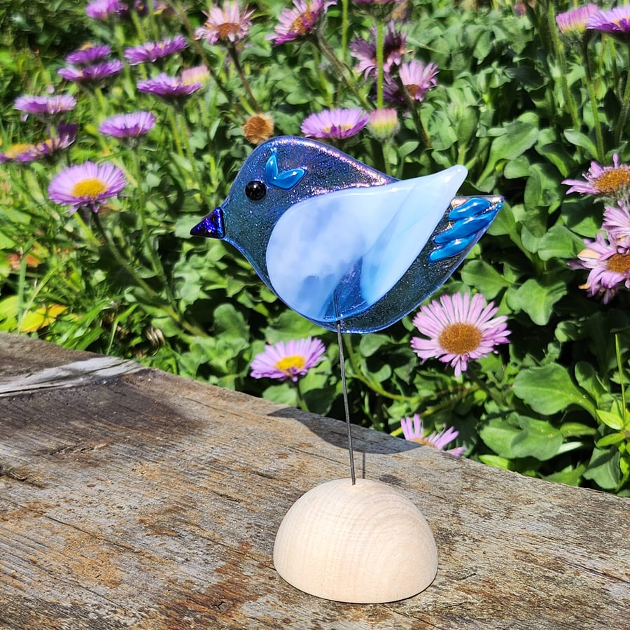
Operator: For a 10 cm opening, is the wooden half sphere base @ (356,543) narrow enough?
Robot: yes
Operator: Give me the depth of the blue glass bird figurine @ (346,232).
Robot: 50.0 cm
